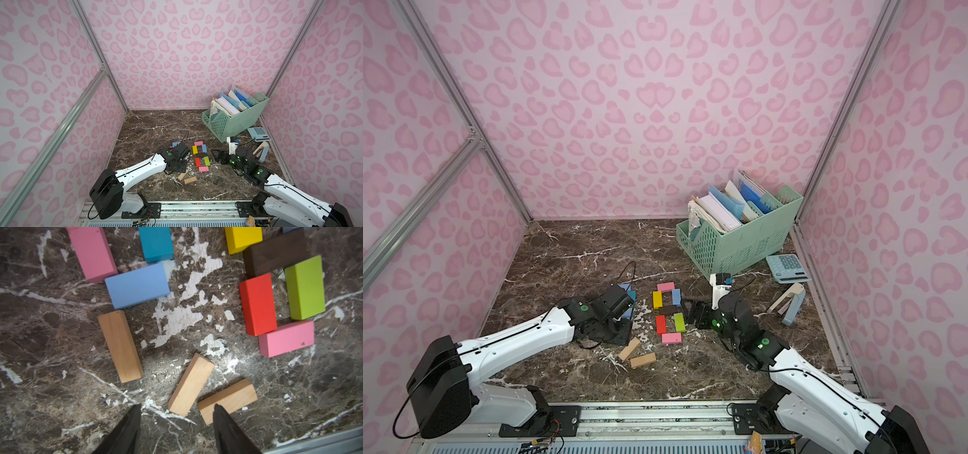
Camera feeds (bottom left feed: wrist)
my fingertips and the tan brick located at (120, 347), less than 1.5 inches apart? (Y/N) N
